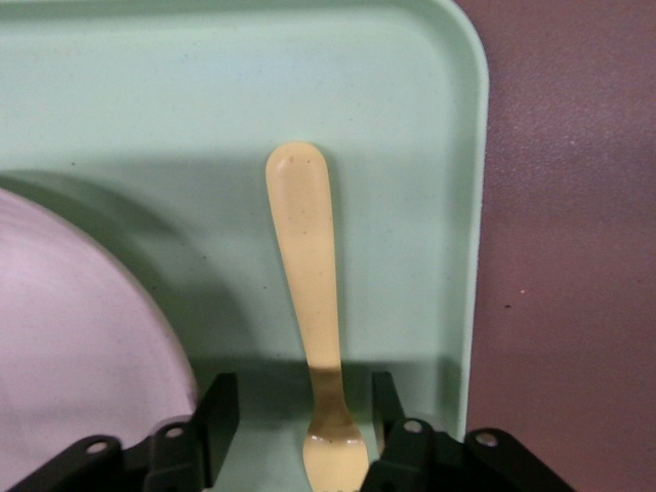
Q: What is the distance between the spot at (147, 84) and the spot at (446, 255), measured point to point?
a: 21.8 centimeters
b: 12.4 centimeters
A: b
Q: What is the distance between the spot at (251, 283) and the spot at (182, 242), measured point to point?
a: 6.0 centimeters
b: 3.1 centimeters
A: b
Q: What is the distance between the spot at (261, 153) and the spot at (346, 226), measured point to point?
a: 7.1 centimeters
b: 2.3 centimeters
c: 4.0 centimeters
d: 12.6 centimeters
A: c
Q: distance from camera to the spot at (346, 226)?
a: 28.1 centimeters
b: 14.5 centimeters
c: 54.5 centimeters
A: b
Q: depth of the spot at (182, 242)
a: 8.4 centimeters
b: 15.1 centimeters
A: b
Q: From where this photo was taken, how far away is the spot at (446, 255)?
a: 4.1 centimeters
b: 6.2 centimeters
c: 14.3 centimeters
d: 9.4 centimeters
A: c
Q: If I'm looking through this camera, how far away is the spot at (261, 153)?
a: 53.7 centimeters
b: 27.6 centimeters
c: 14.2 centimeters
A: c
